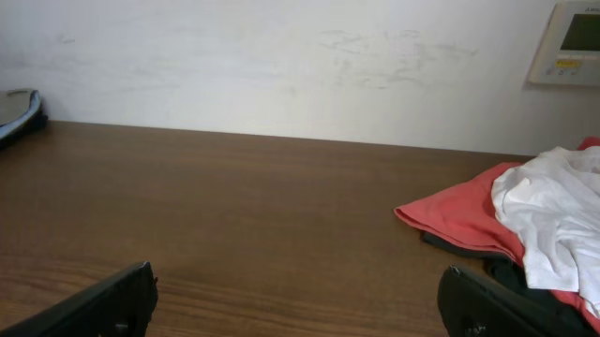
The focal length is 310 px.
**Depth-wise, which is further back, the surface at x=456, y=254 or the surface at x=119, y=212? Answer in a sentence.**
Of the two, the surface at x=456, y=254 and the surface at x=119, y=212, the farther is the surface at x=119, y=212.

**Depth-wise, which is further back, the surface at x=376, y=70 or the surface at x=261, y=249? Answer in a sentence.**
Of the two, the surface at x=376, y=70 and the surface at x=261, y=249, the farther is the surface at x=376, y=70.

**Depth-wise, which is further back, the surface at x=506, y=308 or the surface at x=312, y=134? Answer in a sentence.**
Of the two, the surface at x=506, y=308 and the surface at x=312, y=134, the farther is the surface at x=312, y=134.

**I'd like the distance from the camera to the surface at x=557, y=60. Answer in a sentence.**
The image puts the surface at x=557, y=60 at a depth of 49.8cm.

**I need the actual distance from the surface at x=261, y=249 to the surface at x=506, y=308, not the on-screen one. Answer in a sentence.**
The distance separating the surface at x=261, y=249 and the surface at x=506, y=308 is roughly 30.1cm.

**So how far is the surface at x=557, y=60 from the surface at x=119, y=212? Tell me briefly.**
Straight-line distance, the surface at x=557, y=60 to the surface at x=119, y=212: 71.4cm.

